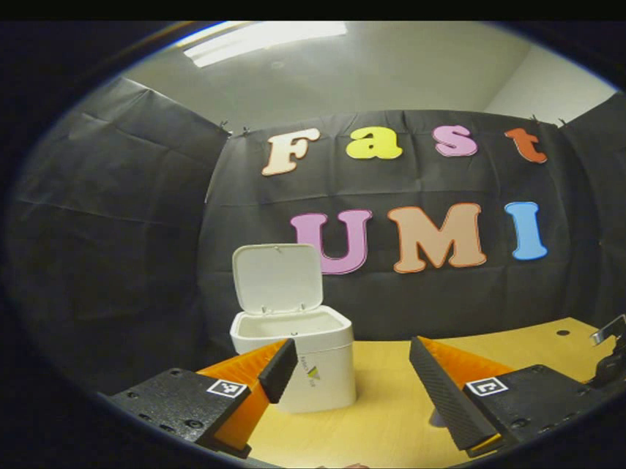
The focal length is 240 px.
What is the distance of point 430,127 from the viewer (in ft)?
2.69

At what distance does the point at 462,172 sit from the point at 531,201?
0.32 meters

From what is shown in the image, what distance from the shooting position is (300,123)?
1.08 m

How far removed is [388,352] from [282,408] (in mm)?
448

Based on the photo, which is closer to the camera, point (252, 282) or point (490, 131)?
point (252, 282)

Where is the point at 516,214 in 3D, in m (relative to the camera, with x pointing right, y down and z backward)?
(0.739, -0.104, -0.603)

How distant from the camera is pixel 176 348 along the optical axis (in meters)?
0.72

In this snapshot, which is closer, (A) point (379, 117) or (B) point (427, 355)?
(B) point (427, 355)

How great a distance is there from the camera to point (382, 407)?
345mm

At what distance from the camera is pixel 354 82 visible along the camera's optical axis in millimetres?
1615

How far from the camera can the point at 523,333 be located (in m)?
0.51

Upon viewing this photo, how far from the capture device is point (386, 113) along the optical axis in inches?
36.96

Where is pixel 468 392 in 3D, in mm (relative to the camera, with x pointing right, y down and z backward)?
(55, 68, -52)

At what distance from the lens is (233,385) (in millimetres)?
72

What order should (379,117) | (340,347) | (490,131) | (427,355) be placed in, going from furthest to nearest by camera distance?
(379,117) → (490,131) → (340,347) → (427,355)

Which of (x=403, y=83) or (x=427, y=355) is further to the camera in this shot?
(x=403, y=83)

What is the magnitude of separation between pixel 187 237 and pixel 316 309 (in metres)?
0.71

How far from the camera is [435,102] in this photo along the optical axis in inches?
59.83

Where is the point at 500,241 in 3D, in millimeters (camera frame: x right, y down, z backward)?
(656, 19, -618)

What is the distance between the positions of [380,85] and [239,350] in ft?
7.46

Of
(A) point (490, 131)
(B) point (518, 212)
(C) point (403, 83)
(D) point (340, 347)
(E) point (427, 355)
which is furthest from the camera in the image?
(C) point (403, 83)

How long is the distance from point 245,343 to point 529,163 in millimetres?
1175

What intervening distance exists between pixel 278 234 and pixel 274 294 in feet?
1.53
